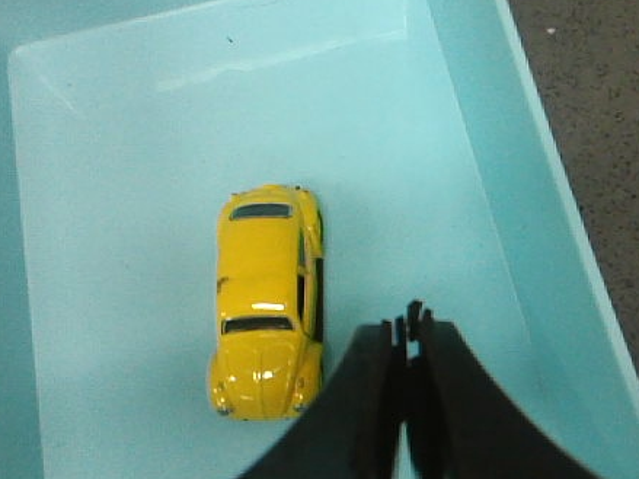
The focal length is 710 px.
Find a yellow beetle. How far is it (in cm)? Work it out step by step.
Position in the image: (265, 369)
Opposite edges: (263, 418), (274, 185)
Size in the image = √((274 − 263)² + (418 − 185)²) = 233 px
Actual size ≈ 10.0 cm
Distance from the camera = focal length × actual size ÷ size in the image = 710 × 10.0 ÷ 233 = 30.5 cm
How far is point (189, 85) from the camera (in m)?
0.368
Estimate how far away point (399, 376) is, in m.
0.118
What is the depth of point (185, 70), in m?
0.371
